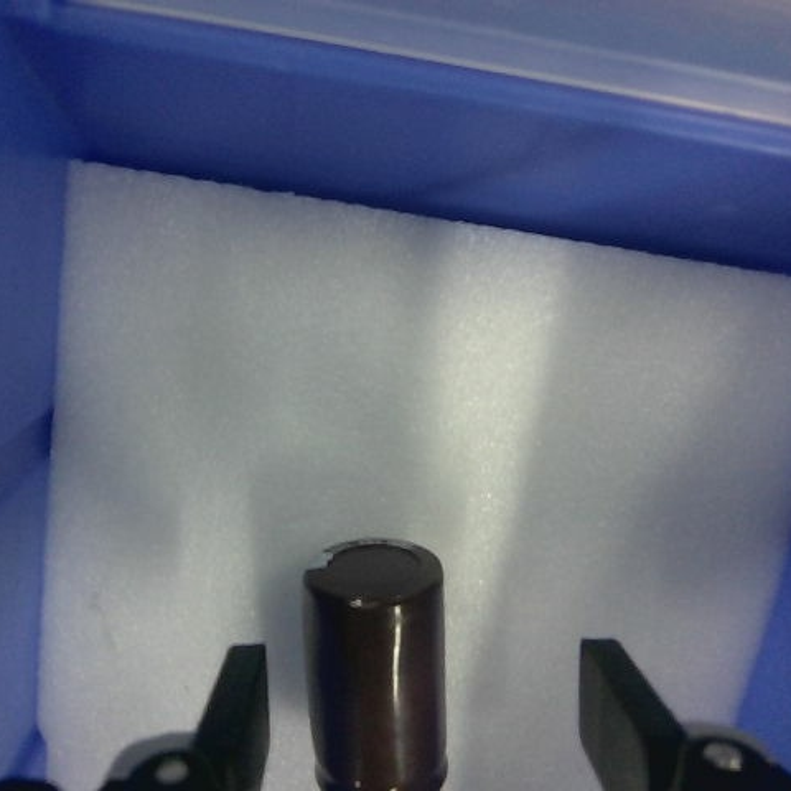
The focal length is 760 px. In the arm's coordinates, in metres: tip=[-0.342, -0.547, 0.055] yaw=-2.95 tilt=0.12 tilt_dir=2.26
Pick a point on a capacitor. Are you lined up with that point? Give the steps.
Capacitor: pixel (373, 610)
Spot straight below the gripper: (421, 671)
Gap right in the picture ≈ -0.010 m
Gap up in the picture ≈ 0.015 m
Picture right, in the arm's axes = (cos(yaw), sin(yaw)) = (cos(-2.95), sin(-2.95)) = (-0.982, -0.190)
Picture up, in the arm's axes = (-sin(yaw), cos(yaw)) = (0.190, -0.982)
Move = gap right * picture right + gap up * picture up = -0.010 * (-0.982, -0.190) + 0.015 * (0.190, -0.982) = (0.013, -0.013) m
New position = tip + move = (-0.342, -0.547) + (0.013, -0.013) = (-0.329, -0.560) m
Distance to move = sqrt(0.013^2 + (-0.013)^2) = 0.018 m
Lined up (within 0.02 m)? 0.018 < 0.02, so yes
